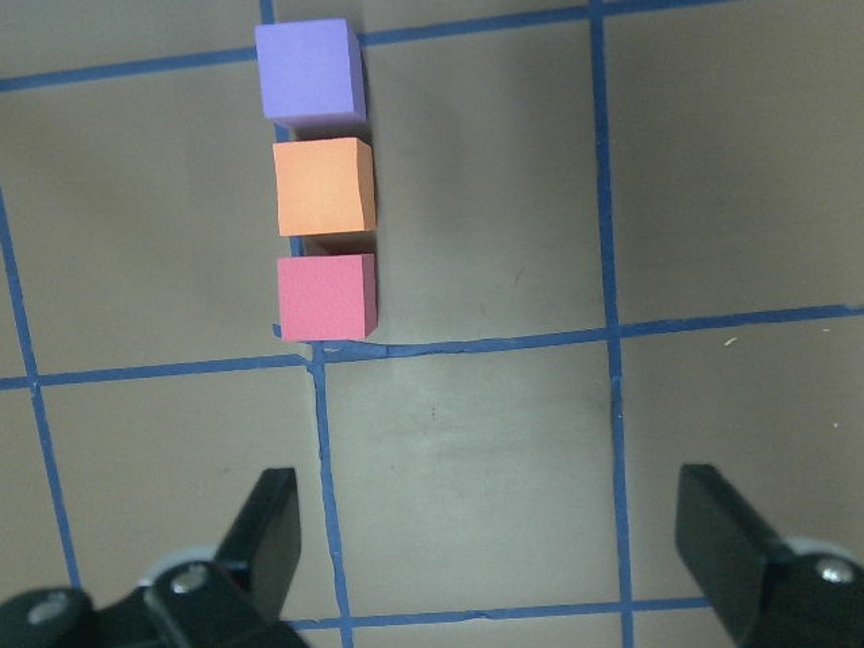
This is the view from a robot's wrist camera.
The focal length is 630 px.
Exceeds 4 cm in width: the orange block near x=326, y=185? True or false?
true
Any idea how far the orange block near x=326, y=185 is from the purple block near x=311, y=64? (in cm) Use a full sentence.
Measured in 3D, the distance from the orange block near x=326, y=185 to the purple block near x=311, y=64 is 7.9 cm.
